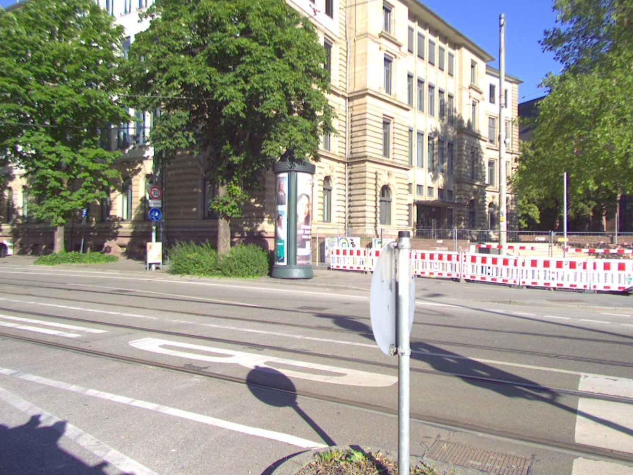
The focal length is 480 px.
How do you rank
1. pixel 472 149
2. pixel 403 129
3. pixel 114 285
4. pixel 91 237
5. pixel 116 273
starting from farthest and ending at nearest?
pixel 472 149
pixel 403 129
pixel 91 237
pixel 116 273
pixel 114 285

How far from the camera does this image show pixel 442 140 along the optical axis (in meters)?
42.0

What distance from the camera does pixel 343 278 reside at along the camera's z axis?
19676 mm

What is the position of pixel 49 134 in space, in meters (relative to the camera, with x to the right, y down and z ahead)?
(-14.62, -5.47, 26.26)

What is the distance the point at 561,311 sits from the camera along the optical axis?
1101cm

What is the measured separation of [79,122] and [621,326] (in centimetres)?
2707

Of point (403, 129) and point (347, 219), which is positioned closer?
point (347, 219)

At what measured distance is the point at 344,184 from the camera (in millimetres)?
33403

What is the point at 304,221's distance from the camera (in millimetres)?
18350

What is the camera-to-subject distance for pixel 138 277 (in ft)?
67.1

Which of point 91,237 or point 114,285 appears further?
point 91,237

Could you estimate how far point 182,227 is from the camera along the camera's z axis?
94.2 feet

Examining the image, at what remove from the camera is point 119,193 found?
106ft

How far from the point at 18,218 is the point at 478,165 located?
40831 mm

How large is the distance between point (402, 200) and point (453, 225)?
32.6ft

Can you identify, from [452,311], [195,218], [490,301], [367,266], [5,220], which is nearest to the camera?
[452,311]

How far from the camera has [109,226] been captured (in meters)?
32.7

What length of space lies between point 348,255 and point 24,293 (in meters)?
12.9

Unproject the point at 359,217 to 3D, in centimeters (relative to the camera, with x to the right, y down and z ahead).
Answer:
(293, -138, 3273)

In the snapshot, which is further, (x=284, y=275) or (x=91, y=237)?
(x=91, y=237)

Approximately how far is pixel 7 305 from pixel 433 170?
35.5 m

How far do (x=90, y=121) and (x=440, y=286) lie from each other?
23.8m

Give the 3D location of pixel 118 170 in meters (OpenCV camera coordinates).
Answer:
(-13.25, -4.39, 32.22)
